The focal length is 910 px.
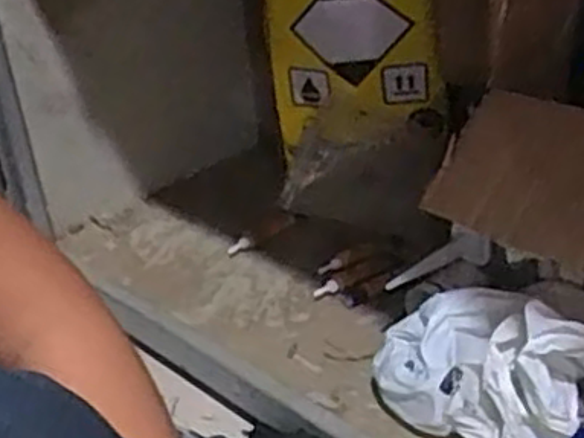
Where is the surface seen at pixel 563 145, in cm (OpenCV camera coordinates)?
(19.7, -5.3, 65.9)

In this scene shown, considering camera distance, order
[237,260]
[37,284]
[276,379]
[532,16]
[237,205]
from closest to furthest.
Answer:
[37,284], [276,379], [532,16], [237,260], [237,205]

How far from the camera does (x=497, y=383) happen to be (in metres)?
0.676

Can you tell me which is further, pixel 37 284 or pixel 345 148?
pixel 345 148

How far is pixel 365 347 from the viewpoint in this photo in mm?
814

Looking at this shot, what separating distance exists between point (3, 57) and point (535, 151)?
53.4 cm

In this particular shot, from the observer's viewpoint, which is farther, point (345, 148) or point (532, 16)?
point (345, 148)

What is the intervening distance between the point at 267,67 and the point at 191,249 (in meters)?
0.223

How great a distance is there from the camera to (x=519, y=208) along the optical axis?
2.181 ft

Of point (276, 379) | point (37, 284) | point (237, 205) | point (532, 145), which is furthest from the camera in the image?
point (237, 205)

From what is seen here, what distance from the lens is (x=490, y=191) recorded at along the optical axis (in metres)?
0.689

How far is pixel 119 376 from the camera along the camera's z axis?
1.019 feet

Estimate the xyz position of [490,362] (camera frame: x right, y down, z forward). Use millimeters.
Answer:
(150, 108, 687)

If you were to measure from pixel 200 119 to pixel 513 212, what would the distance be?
519mm

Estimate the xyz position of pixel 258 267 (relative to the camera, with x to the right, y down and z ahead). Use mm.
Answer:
(-35, 51, 956)

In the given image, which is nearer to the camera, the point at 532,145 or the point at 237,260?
the point at 532,145

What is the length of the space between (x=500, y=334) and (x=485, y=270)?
0.132 meters

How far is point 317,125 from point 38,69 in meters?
0.309

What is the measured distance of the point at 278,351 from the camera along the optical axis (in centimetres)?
82.6

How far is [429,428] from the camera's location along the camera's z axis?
0.703m

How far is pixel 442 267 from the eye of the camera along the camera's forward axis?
0.831 metres

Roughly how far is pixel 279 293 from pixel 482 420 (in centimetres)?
28.6

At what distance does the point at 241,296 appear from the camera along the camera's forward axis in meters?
0.915
